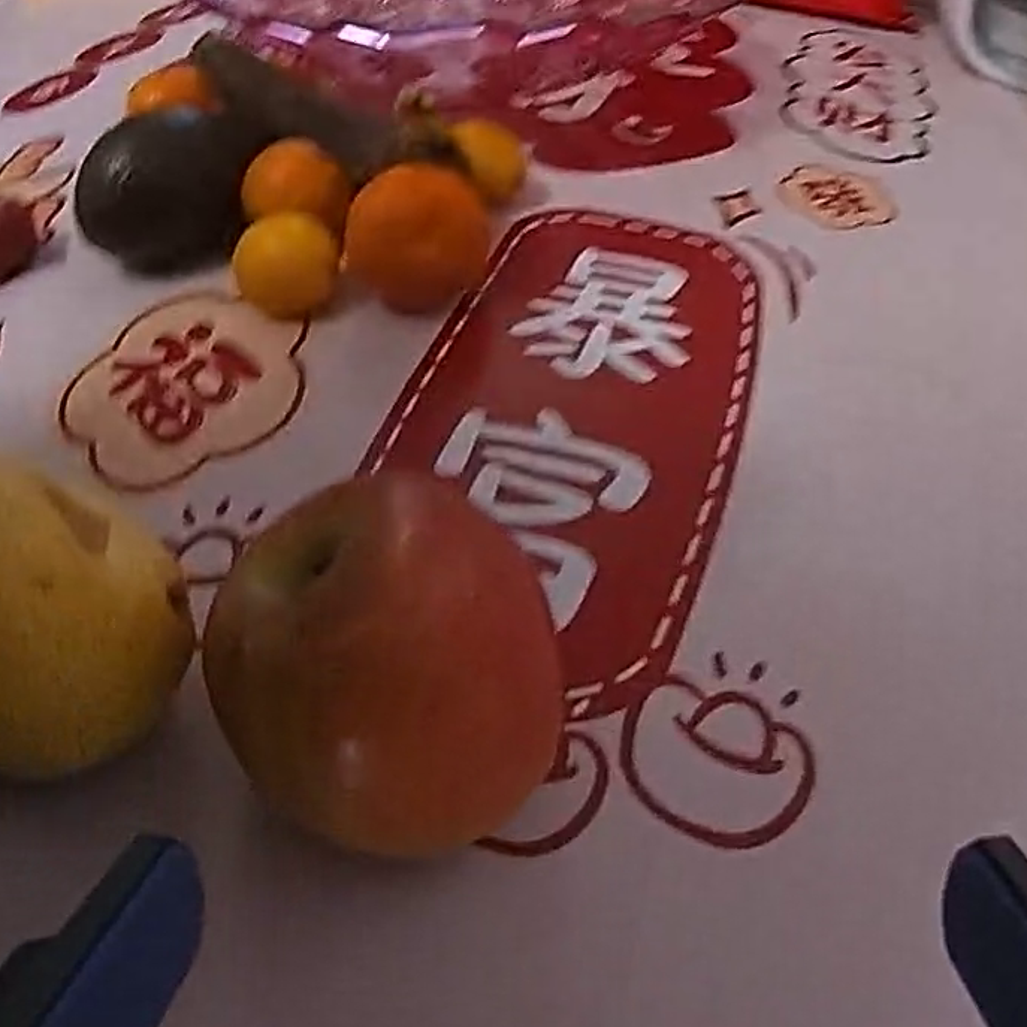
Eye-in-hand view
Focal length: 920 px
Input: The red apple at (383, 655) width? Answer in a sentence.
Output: The red apple at (383, 655) is roughly 5.9 centimeters across.
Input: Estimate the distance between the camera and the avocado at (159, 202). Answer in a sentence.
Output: Measured from the camera, the avocado at (159, 202) is 26.2 centimeters away.
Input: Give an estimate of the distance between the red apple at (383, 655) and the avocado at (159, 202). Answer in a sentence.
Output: The distance separating the red apple at (383, 655) and the avocado at (159, 202) is roughly 21.4 centimeters.
